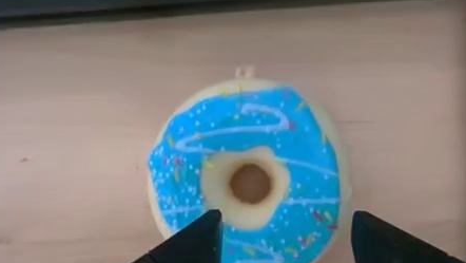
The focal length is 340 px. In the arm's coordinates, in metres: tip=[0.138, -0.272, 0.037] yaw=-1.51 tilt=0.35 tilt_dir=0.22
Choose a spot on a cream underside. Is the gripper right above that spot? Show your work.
Cream underside: pixel (251, 85)
Where the gripper would land: (290, 224)
Error right in the picture ≈ -0.015 m
Error up in the picture ≈ 0.052 m
Picture right, in the arm's axes = (cos(yaw), sin(yaw)) = (cos(-1.51), sin(-1.51)) = (0.061, -0.998)
Picture up, in the arm's axes = (-sin(yaw), cos(yaw)) = (0.998, 0.061)
Move = error right × picture right + error up × picture up = -0.015 × (0.061, -0.998) + 0.052 × (0.998, 0.061) = (0.051, 0.018) m
Target = tip + move = (0.138, -0.272) + (0.051, 0.018) = (0.189, -0.254) m
Length of the move = √(0.051² + 0.018²) = 0.054 m
Lined up (within 0.02 m)? 0.054 ≥ 0.02, so no
